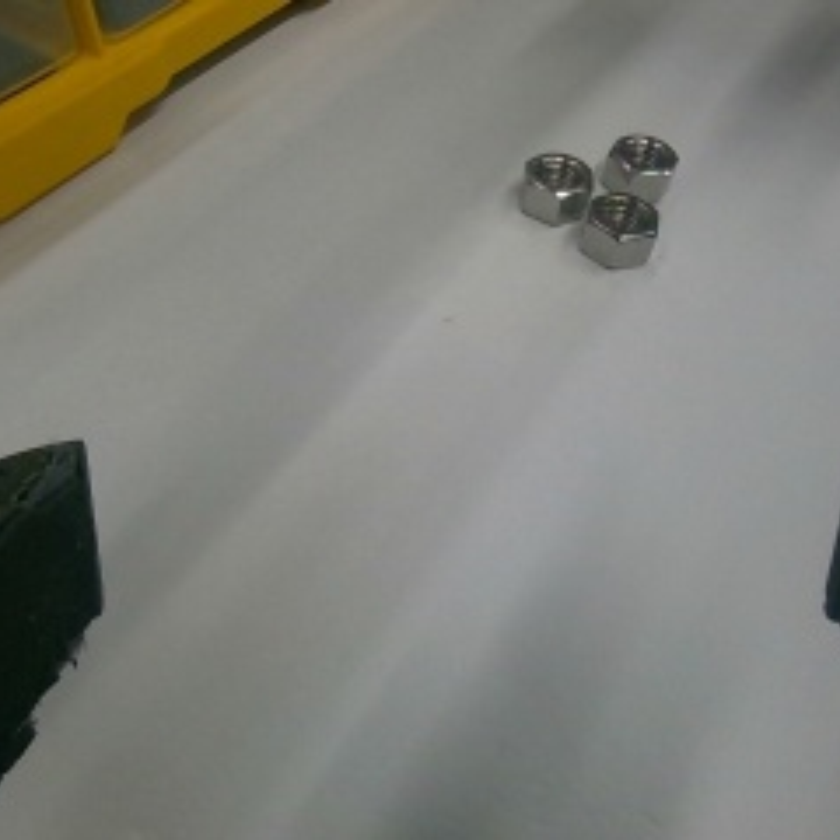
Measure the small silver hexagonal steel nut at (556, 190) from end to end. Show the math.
True size ≈ 2.2 cm
Edge pixels: (549, 221), (564, 156)
Size in the image = √((564 − 549)² + (221 − 156)²) = 67 px
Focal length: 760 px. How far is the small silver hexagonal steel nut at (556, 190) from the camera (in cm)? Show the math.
Distance from the camera = focal length × true size / size in the image = 760 × 2.2 / 67 = 25.0 cm
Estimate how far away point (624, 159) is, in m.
0.247
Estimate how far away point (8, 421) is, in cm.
19.4
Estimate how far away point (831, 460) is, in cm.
19.4
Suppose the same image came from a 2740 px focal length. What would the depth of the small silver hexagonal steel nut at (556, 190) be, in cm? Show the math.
Distance from the camera = focal length × true size / size in the image = 2740 × 2.2 / 67 = 90.0 cm
